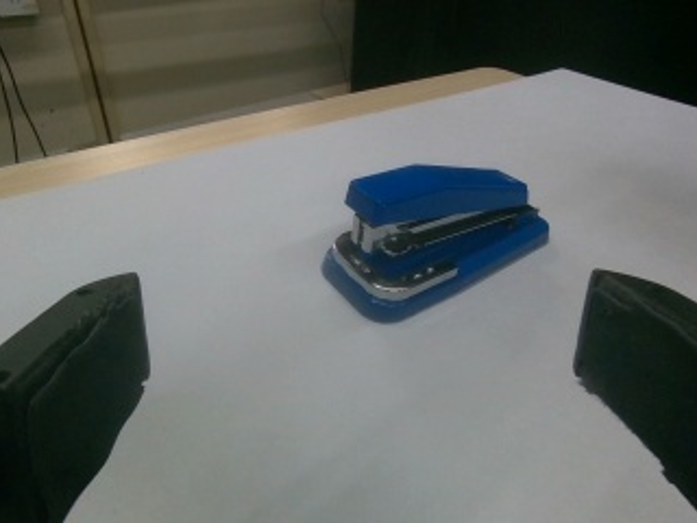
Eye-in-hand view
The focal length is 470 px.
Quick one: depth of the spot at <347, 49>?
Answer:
It's roughly 173.5 cm from the lens.
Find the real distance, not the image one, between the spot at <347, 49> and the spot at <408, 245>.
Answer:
Straight line: 169.0 cm.
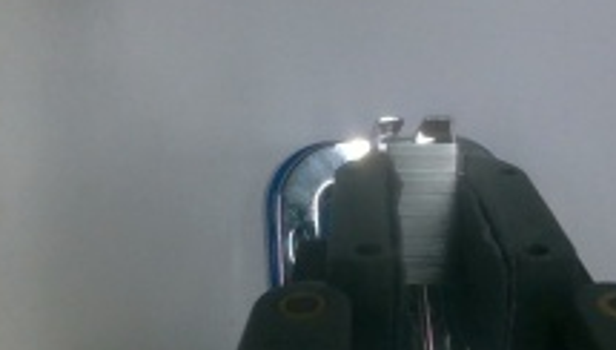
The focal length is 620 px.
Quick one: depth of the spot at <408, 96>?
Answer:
It's roughly 15.8 cm from the lens.
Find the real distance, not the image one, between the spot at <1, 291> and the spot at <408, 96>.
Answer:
Straight line: 10.5 cm.
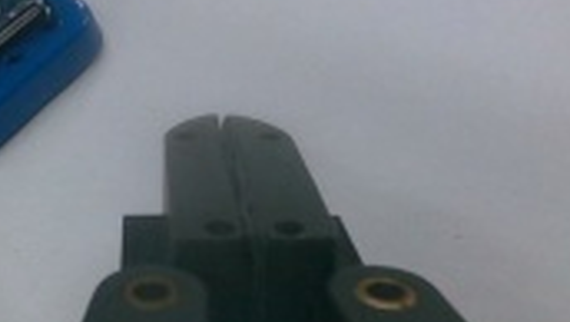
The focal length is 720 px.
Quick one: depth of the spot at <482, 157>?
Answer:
It's roughly 15.7 cm from the lens.
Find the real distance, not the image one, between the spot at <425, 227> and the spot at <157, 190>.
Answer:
Straight line: 5.3 cm.
